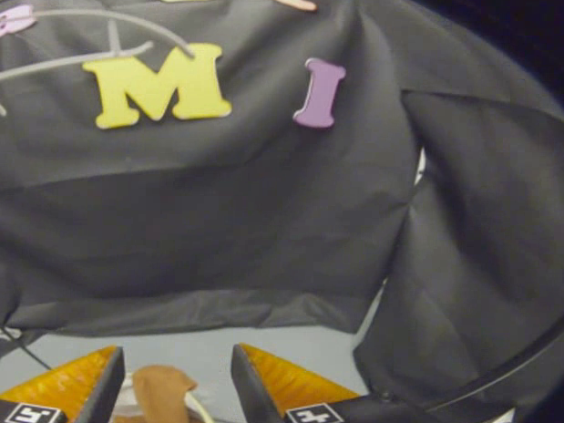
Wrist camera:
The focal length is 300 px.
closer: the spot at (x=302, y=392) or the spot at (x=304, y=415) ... The spot at (x=304, y=415)
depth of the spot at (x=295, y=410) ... 3.1 inches
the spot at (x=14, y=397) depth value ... 2.0 inches
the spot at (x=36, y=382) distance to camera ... 2.6 inches
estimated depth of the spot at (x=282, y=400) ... 3.5 inches
